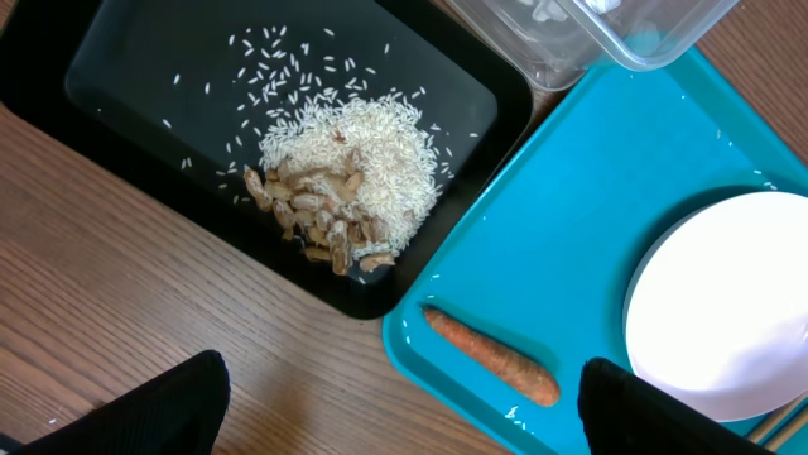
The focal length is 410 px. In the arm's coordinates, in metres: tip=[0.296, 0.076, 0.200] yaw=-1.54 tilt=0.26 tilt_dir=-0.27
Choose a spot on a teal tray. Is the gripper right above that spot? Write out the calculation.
Teal tray: pixel (652, 145)
Spot straight below the gripper: (382, 218)
Error right in the image ≈ 0.196 m
Error up in the image ≈ 0.051 m
Image right, in the arm's axes = (cos(yaw), sin(yaw)) = (cos(-1.54), sin(-1.54)) = (0.031, -1.000)
Image up, in the arm's axes = (-sin(yaw), cos(yaw)) = (1.000, 0.031)
Move = error right × image right + error up × image up = 0.196 × (0.031, -1.000) + 0.051 × (1.000, 0.031) = (0.057, -0.194) m
Goal = tip + move = (0.296, 0.076) + (0.057, -0.194) = (0.353, -0.118) m
Length of the move = √(0.057² + (-0.194)²) = 0.202 m
Lined up (within 0.02 m)? 0.202 ≥ 0.02, so no
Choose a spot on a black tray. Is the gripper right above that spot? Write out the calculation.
Black tray: pixel (91, 89)
Spot straight below the gripper: (382, 218)
Error right in the image ≈ -0.188 m
Error up in the image ≈ 0.085 m
Image right, in the arm's axes = (cos(yaw), sin(yaw)) = (cos(-1.54), sin(-1.54)) = (0.031, -1.000)
Image up, in the arm's axes = (-sin(yaw), cos(yaw)) = (1.000, 0.031)
Move = error right × image right + error up × image up = -0.188 × (0.031, -1.000) + 0.085 × (1.000, 0.031) = (0.079, 0.191) m
Goal = tip + move = (0.296, 0.076) + (0.079, 0.191) = (0.375, 0.267) m
Length of the move = √(0.079² + 0.191²) = 0.207 m
Lined up (within 0.02 m)? 0.207 ≥ 0.02, so no
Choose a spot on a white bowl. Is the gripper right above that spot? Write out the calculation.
White bowl: pixel (716, 297)
Spot straight below the gripper: (382, 218)
Error right in the image ≈ 0.267 m
Error up in the image ≈ -0.067 m
Image right, in the arm's axes = (cos(yaw), sin(yaw)) = (cos(-1.54), sin(-1.54)) = (0.031, -1.000)
Image up, in the arm's axes = (-sin(yaw), cos(yaw)) = (1.000, 0.031)
Move = error right × image right + error up × image up = 0.267 × (0.031, -1.000) + (-0.067) × (1.000, 0.031) = (-0.059, -0.269) m
Goal = tip + move = (0.296, 0.076) + (-0.059, -0.269) = (0.237, -0.193) m
Length of the move = √((-0.059)² + (-0.269)²) = 0.275 m
Lined up (within 0.02 m)? 0.275 ≥ 0.02, so no
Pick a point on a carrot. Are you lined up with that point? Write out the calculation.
Carrot: pixel (514, 368)
Spot straight below the gripper: (382, 218)
Error right in the image ≈ 0.098 m
Error up in the image ≈ -0.112 m
Image right, in the arm's axes = (cos(yaw), sin(yaw)) = (cos(-1.54), sin(-1.54)) = (0.031, -1.000)
Image up, in the arm's axes = (-sin(yaw), cos(yaw)) = (1.000, 0.031)
Move = error right × image right + error up × image up = 0.098 × (0.031, -1.000) + (-0.112) × (1.000, 0.031) = (-0.109, -0.101) m
Goal = tip + move = (0.296, 0.076) + (-0.109, -0.101) = (0.187, -0.025) m
Length of the move = √((-0.109)² + (-0.101)²) = 0.149 m
Lined up (within 0.02 m)? 0.149 ≥ 0.02, so no
